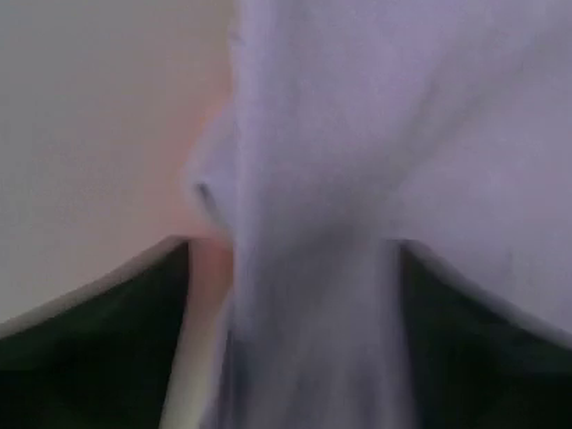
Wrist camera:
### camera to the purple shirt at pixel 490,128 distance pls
about 22.2 centimetres

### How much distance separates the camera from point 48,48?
about 24.2 centimetres

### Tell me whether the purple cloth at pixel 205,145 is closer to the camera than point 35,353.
no

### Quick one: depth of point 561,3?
about 22.7 centimetres

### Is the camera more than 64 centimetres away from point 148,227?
no

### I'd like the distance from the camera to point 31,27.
about 23.4 centimetres

